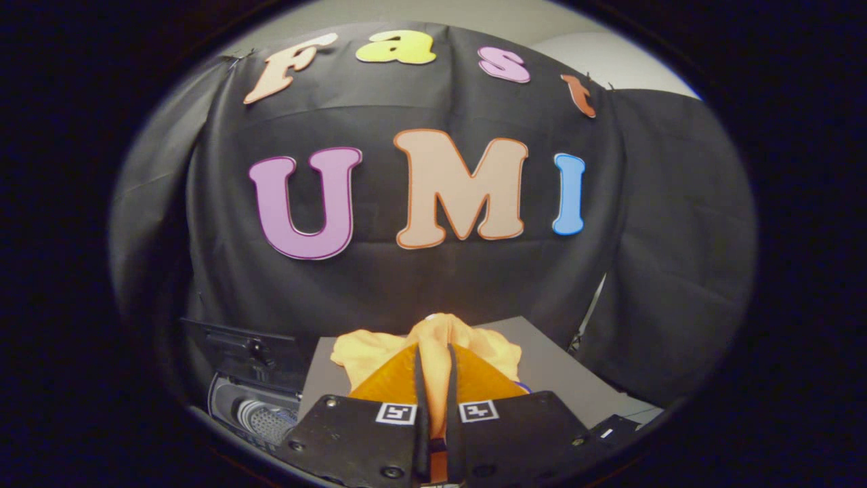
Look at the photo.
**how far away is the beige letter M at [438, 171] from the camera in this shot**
As far as I can tell, the beige letter M at [438, 171] is 43.9 cm from the camera.

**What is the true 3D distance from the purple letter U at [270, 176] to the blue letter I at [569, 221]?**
The segment joining the purple letter U at [270, 176] and the blue letter I at [569, 221] has a length of 83.2 cm.

